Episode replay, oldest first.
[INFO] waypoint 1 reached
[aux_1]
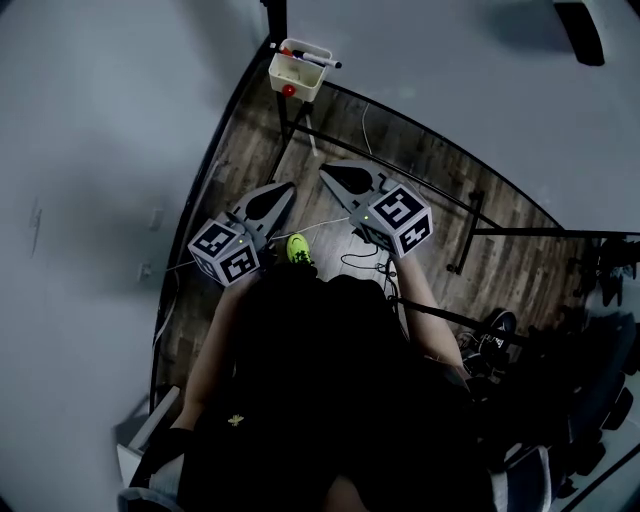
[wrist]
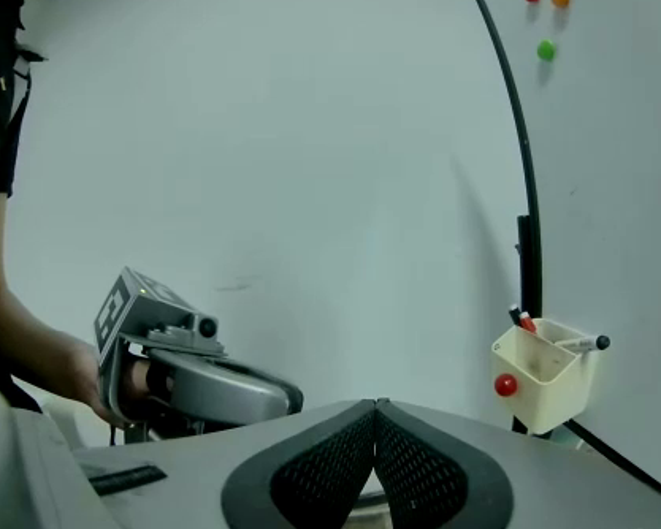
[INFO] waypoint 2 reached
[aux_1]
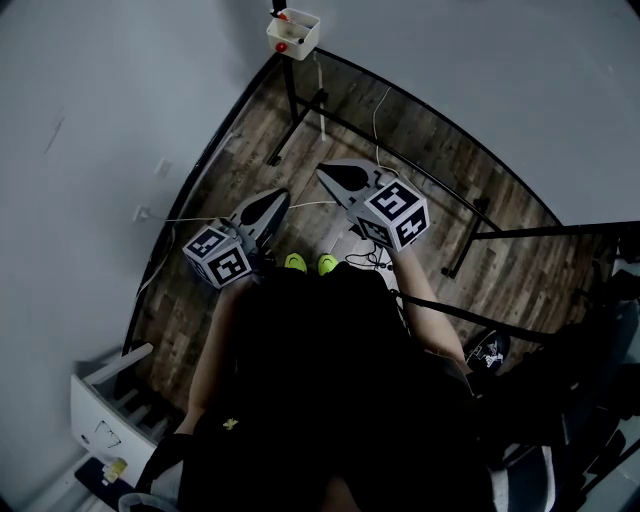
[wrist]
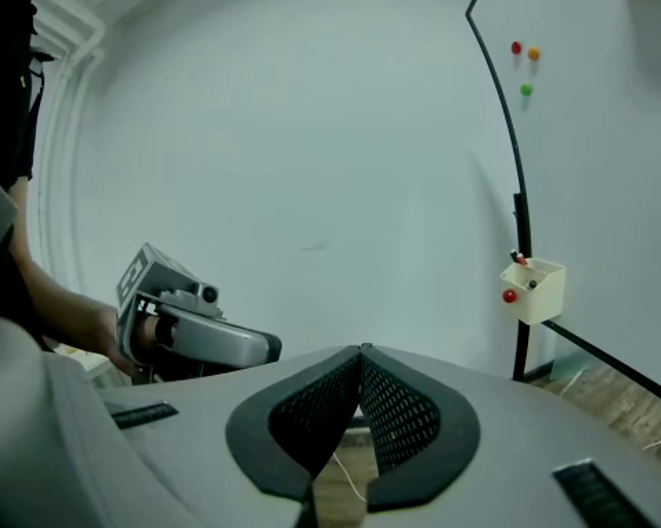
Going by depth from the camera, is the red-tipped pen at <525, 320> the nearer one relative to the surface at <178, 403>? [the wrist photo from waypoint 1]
no
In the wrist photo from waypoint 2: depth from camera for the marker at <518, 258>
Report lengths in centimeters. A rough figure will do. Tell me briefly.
Maybe 37 cm.
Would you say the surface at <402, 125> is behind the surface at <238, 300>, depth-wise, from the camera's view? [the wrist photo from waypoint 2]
no
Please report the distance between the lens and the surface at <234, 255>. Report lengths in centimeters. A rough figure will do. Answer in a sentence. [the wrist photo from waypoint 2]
The camera is 94 cm from the surface at <234, 255>.
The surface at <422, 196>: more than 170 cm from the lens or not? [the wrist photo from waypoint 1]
no
